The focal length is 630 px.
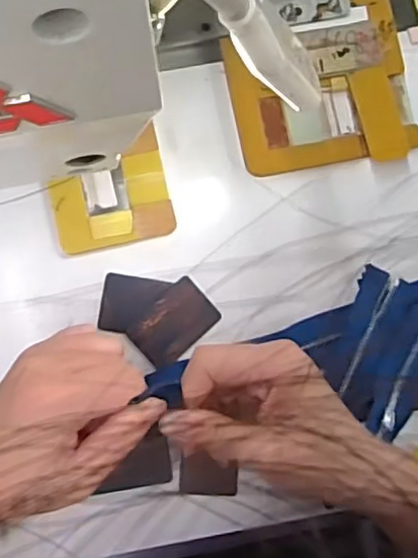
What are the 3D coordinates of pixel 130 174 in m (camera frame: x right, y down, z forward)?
(-0.049, -0.065, 0.385)

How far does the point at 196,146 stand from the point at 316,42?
4.00 inches

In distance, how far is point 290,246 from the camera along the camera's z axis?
15.79 inches

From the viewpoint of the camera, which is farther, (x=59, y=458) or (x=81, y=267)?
(x=81, y=267)

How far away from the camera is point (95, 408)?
0.30m

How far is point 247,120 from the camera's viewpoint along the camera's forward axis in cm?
39.5

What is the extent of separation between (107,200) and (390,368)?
20.2 centimetres

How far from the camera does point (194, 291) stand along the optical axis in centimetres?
38.7

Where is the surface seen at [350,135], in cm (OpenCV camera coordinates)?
(8.9, -9.1, 40.0)

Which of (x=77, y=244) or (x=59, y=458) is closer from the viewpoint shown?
(x=59, y=458)

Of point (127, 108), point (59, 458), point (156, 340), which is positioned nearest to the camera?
point (127, 108)

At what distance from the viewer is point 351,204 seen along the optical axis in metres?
0.40

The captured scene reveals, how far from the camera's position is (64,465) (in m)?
0.29

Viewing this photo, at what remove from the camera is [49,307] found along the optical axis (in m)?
0.38

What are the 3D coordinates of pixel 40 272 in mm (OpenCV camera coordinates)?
(-102, -4, 378)

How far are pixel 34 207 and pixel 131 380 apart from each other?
0.13 metres

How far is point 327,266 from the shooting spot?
1.316ft

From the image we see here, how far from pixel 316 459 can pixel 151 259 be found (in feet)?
0.49

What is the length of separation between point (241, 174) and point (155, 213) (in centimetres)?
6.0

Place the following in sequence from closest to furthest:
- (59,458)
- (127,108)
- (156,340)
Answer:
(127,108), (59,458), (156,340)

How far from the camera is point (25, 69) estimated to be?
0.17 metres

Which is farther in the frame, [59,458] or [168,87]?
[168,87]

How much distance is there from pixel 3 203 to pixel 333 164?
0.683 ft
